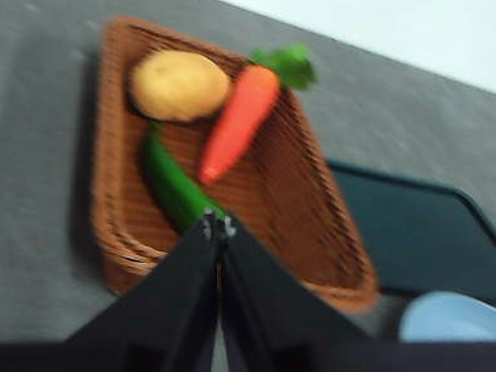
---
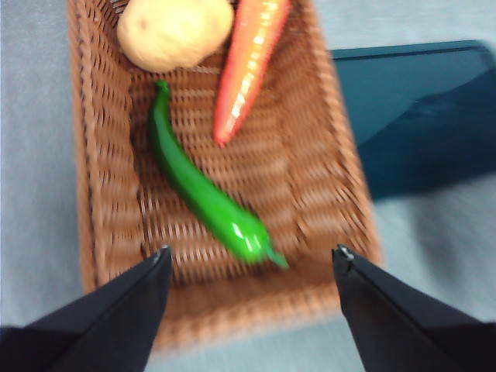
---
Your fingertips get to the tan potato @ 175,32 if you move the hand 61 millimetres to the left, 87 millimetres up and 185 millimetres forward.
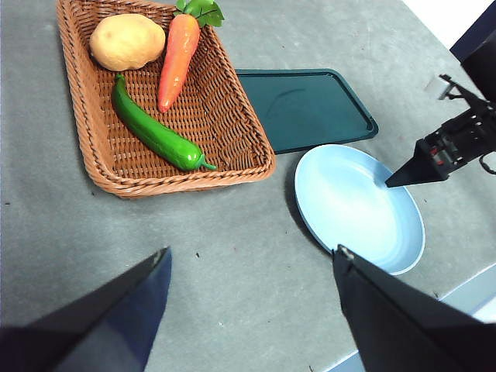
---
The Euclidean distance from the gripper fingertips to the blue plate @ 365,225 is 382 millimetres.
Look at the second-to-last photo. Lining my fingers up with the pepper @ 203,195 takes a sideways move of 38 millimetres to the left.
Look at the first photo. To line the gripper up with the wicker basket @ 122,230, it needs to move 54 millimetres to the left.
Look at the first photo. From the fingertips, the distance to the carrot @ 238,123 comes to 360 millimetres.
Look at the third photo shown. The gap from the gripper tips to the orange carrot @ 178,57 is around 376 millimetres.
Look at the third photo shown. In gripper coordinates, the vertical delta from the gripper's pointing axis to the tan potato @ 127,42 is 84 millimetres up.
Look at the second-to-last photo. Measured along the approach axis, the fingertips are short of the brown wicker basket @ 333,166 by 161 millimetres.
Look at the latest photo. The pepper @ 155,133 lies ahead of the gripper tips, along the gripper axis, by 268 millimetres.
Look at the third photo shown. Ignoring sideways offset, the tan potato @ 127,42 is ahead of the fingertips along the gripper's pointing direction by 334 millimetres.
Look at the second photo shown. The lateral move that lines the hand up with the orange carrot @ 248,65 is 5 millimetres to the left.
